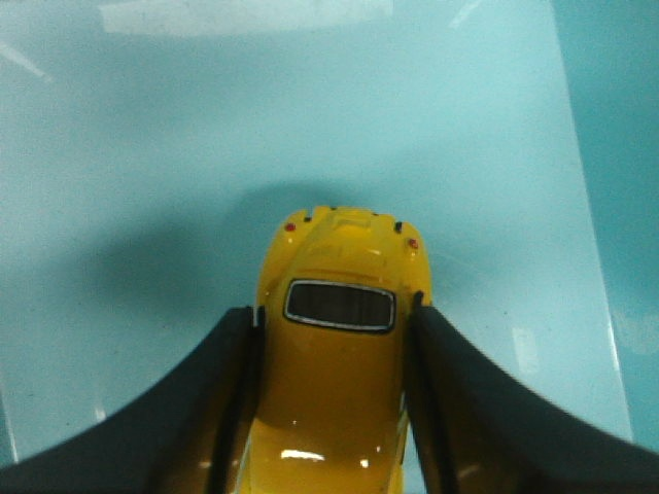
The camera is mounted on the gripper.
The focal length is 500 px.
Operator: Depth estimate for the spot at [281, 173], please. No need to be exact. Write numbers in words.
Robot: Nineteen centimetres
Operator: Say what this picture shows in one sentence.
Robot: A yellow toy car is held between two dark gripper fingers above a pale blue surface.
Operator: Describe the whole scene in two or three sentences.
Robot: Two dark gripper fingers reach in from the bottom of the view and close around a shiny yellow toy car with a rounded body and a dark window. Behind it is a smooth, pale blue surface with soft shadows and a few light reflections. A darker teal area lies beyond its edge on the right.
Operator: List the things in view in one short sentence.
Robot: A yellow toy car, two dark gripper fingers, a pale blue surface and a teal area at the right.
